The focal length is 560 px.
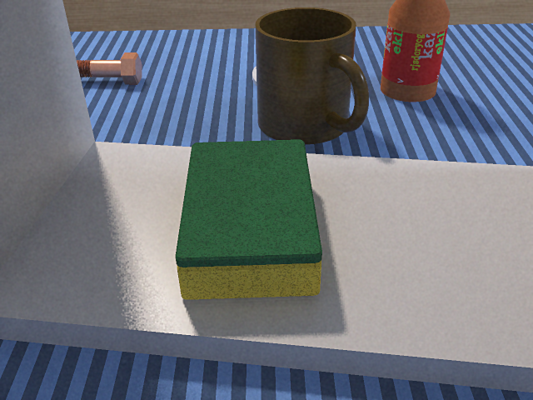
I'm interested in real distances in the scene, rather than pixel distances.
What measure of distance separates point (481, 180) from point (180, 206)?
0.619 feet

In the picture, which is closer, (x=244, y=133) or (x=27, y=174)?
(x=27, y=174)

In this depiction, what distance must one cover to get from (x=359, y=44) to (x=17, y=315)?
439 mm

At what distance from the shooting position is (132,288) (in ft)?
0.920

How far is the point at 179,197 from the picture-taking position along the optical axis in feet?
1.121

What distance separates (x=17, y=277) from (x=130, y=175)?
10.1 centimetres

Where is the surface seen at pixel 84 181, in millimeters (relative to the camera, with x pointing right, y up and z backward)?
(-117, 12, -358)

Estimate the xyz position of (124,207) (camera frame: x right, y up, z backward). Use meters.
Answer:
(-0.085, -0.004, -0.335)

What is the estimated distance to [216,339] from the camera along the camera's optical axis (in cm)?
25.6

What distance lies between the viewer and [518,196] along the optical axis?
1.108 feet

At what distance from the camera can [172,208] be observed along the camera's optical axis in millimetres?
333

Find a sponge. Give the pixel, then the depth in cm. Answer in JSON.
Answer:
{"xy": [248, 222], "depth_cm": 27.6}

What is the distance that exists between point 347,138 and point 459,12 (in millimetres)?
620

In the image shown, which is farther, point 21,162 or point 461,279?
point 21,162

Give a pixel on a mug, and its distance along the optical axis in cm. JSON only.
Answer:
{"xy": [308, 75], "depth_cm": 38.9}

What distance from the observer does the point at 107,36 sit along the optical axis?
613 millimetres

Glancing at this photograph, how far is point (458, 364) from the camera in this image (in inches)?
9.61

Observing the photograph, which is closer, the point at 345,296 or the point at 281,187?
the point at 345,296

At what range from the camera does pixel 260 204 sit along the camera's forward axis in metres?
0.288
